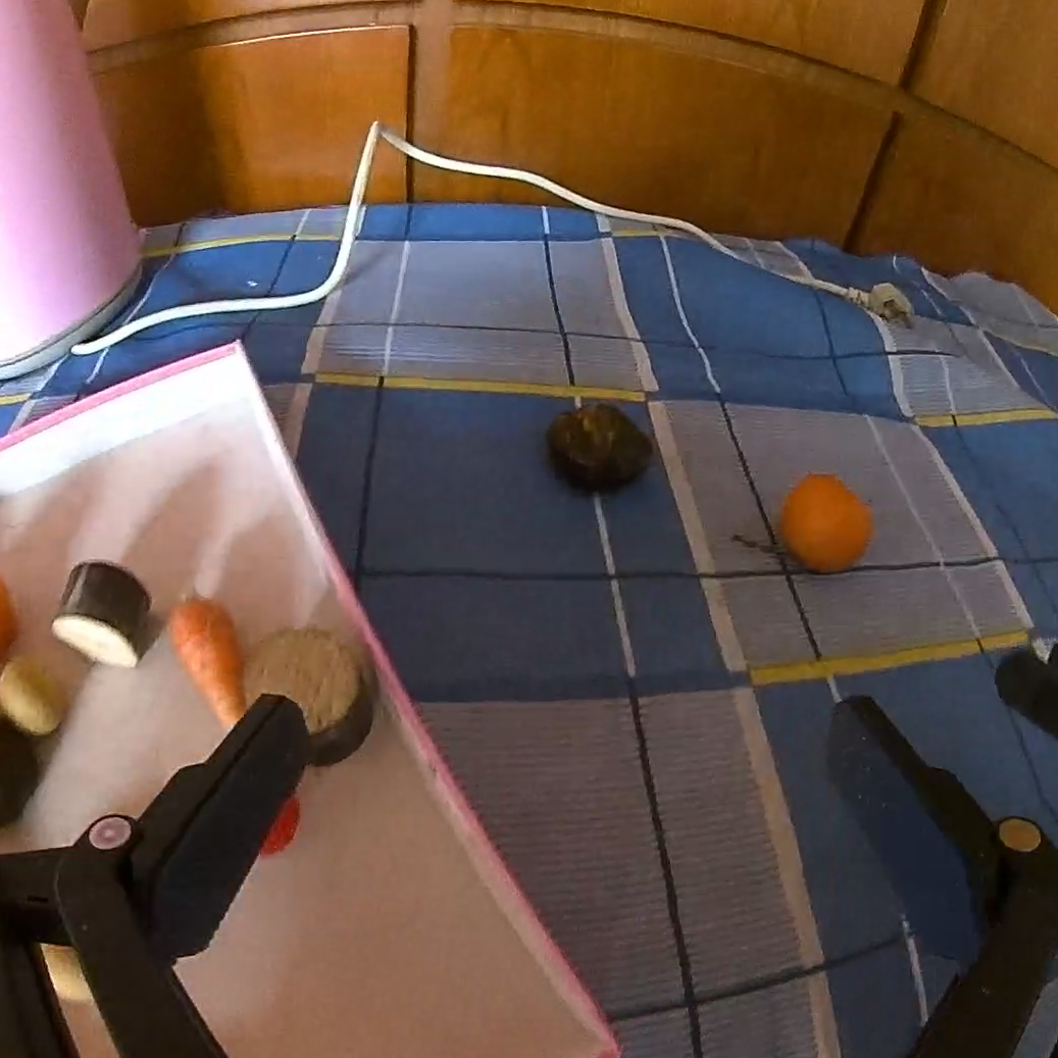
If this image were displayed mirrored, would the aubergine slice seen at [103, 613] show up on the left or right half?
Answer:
right
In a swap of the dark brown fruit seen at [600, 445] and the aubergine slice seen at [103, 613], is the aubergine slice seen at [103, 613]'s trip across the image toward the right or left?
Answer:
right
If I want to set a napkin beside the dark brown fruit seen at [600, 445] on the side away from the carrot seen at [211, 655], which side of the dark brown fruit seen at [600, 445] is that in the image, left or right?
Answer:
right
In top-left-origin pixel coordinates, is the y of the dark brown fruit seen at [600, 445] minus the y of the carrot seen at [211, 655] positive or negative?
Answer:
negative
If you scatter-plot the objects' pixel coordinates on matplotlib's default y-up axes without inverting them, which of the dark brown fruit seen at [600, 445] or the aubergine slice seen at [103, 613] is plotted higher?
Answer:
the aubergine slice
